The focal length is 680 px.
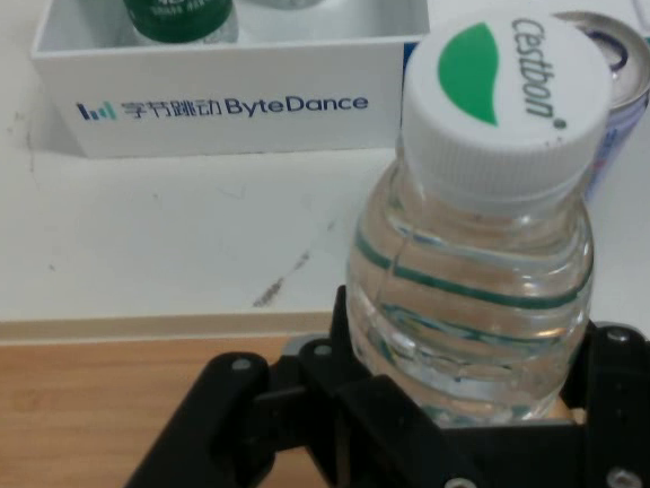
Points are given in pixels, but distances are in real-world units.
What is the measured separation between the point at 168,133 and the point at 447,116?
0.923 ft

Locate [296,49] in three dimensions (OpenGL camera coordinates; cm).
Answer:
(-1.4, 9.2, -32.2)

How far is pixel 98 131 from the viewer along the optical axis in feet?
1.219

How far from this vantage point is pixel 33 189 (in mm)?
385

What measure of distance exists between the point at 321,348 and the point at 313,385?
0.012 metres

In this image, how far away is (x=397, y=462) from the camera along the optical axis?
0.099 meters

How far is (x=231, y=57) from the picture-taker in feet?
1.071

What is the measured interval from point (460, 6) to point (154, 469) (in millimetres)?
287

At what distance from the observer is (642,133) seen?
15.06 inches

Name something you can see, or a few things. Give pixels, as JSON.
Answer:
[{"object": "bottle", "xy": [472, 272]}]

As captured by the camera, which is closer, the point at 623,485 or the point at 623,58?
the point at 623,485

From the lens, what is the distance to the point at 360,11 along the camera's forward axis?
1.435 feet

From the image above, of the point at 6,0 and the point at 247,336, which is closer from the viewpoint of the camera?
the point at 247,336

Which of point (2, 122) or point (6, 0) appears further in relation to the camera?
point (6, 0)

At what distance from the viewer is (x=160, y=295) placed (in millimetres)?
345

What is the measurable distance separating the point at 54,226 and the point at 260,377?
27.1cm

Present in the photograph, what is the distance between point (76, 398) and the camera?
0.316 meters

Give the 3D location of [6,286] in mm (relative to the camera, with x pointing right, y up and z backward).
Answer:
(-163, -22, -354)
